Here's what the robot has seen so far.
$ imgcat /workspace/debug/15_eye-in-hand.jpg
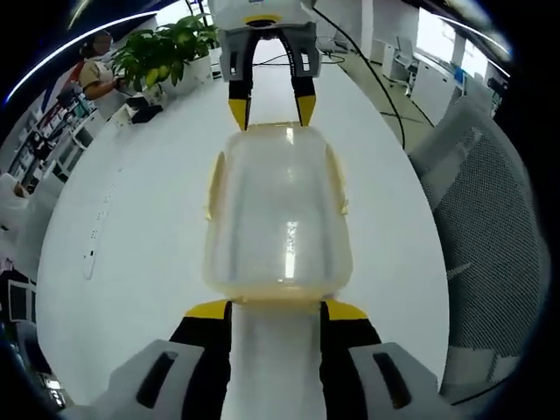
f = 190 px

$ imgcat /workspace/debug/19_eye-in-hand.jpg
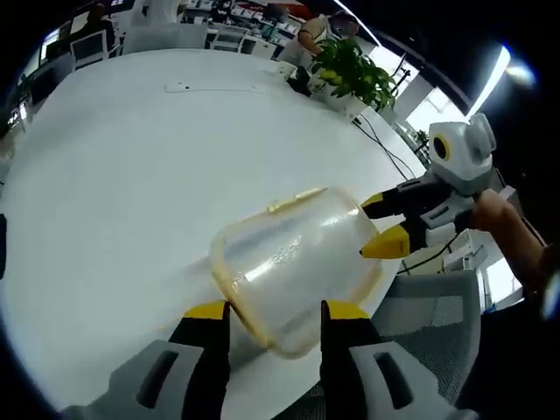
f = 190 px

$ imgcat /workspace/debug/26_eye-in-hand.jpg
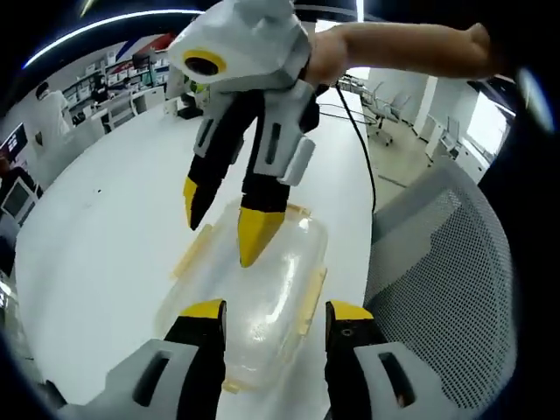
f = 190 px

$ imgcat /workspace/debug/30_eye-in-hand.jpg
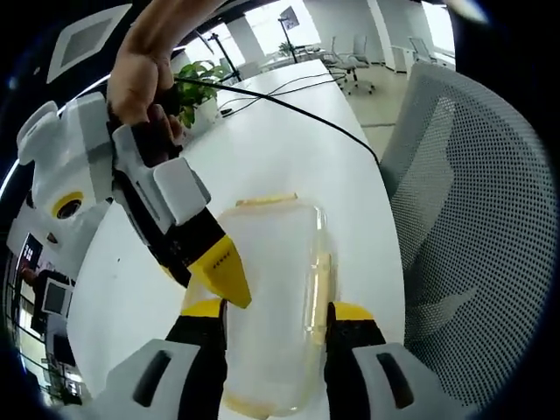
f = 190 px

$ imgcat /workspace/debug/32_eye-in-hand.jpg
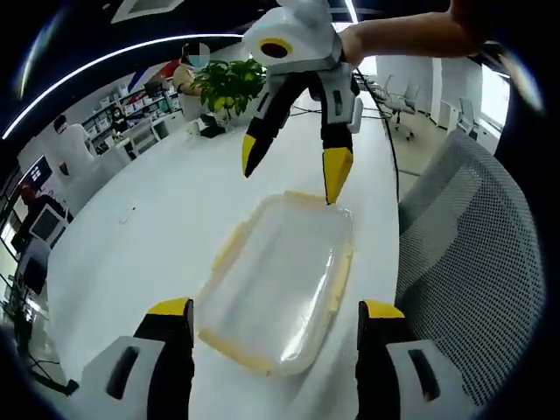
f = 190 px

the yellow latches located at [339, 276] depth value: 208 millimeters.
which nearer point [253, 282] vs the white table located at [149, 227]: Point [253, 282].
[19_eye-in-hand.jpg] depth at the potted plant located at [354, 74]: 494 millimeters.
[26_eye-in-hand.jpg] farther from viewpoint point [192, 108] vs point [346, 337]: Point [192, 108].
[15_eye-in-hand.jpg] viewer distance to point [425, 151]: 223 millimeters.
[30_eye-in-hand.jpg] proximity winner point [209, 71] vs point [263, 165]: Point [263, 165].
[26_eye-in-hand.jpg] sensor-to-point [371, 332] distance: 65 millimeters.
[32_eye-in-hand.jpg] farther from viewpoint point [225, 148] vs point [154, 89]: Point [154, 89].
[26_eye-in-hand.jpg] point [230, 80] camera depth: 101 millimeters.
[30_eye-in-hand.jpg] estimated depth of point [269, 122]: 468 millimeters.
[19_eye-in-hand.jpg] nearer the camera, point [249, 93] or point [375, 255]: Point [375, 255].
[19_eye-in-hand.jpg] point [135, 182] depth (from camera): 175 millimeters.
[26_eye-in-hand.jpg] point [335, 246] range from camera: 250 millimeters.
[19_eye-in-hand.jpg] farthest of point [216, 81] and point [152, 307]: Point [216, 81].
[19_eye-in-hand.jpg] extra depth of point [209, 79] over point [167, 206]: 207 millimeters.
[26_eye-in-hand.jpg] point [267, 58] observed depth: 67 millimeters.
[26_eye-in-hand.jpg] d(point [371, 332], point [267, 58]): 140 millimeters.
